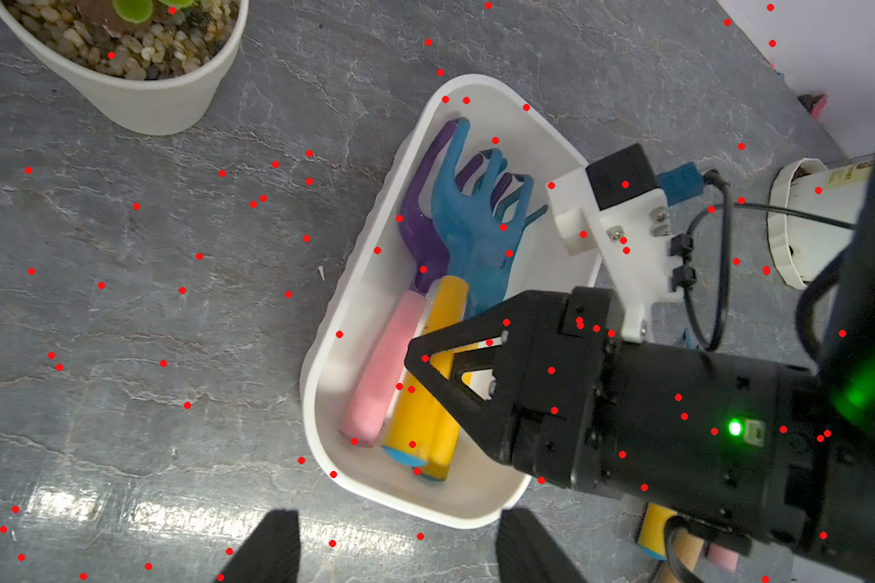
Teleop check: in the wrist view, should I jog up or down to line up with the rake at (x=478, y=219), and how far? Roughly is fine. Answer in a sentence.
The gripper-frame vertical offset from the gripper line to the rake at (x=478, y=219) comes out to 12mm up.
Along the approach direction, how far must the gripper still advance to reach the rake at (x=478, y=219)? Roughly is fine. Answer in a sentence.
To be level with the rake at (x=478, y=219), the gripper must still advance 199mm.
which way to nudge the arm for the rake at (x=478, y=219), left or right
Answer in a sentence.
The rake at (x=478, y=219) lies to the gripper's right.
